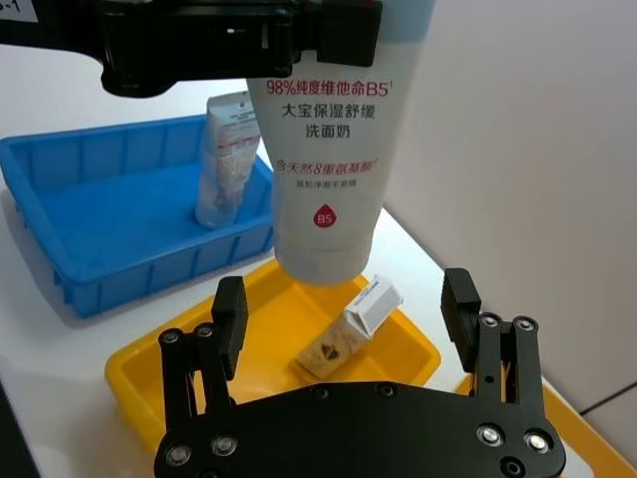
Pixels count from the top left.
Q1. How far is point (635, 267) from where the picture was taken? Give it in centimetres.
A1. 46.5

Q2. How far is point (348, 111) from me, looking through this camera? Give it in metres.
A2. 0.144

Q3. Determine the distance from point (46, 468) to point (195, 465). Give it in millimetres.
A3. 321

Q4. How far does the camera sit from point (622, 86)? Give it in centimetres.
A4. 42.6

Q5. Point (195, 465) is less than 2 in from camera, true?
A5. No.

